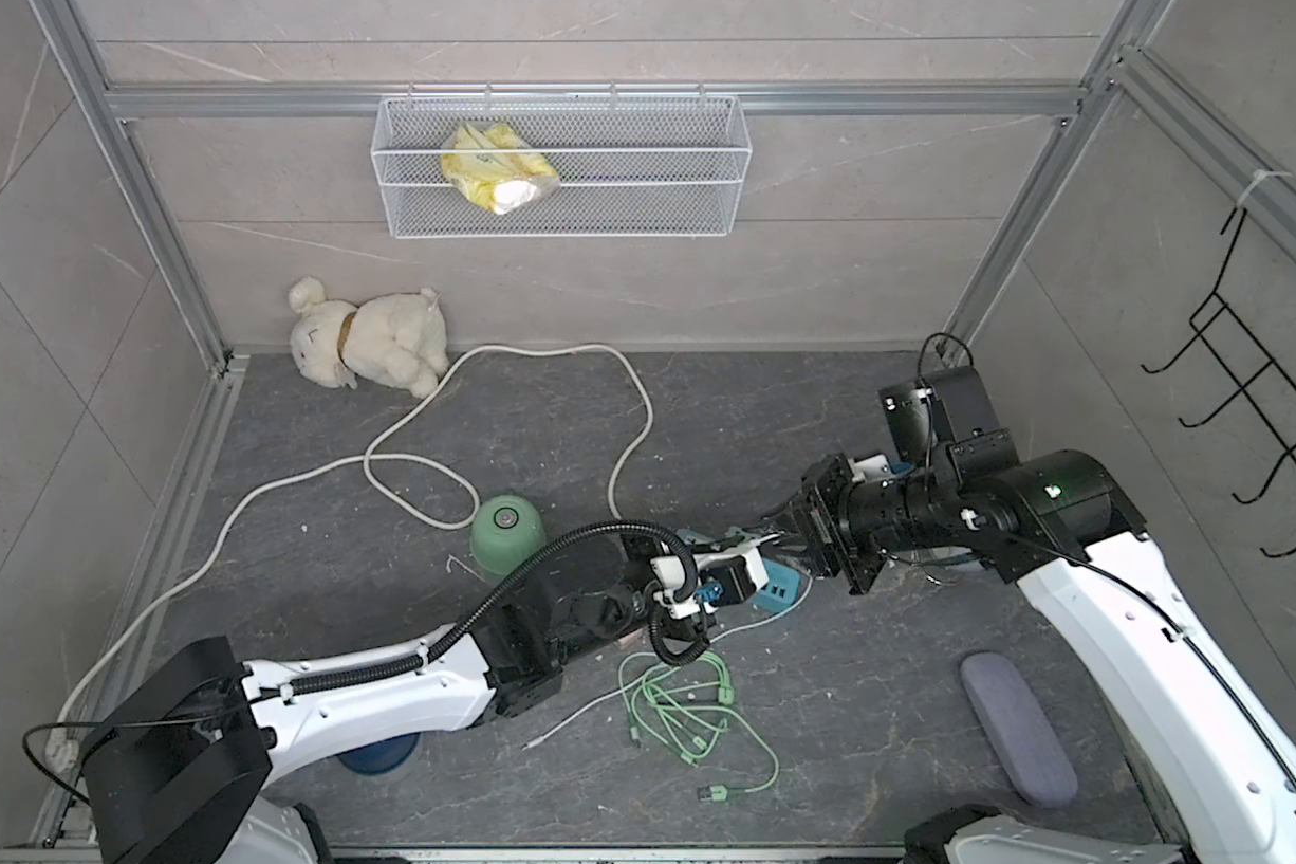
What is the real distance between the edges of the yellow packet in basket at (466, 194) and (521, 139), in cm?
10.1
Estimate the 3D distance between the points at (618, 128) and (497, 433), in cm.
45.2
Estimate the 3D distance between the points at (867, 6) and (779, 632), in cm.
73.0
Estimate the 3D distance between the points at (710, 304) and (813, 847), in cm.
74.8
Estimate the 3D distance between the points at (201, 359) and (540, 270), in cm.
57.0
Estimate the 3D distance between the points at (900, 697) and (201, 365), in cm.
111.0
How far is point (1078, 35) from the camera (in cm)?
89.6
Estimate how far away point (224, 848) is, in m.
0.458
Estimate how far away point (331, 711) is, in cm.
47.9
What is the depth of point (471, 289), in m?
1.185
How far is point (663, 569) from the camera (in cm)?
63.7
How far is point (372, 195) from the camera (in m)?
0.903
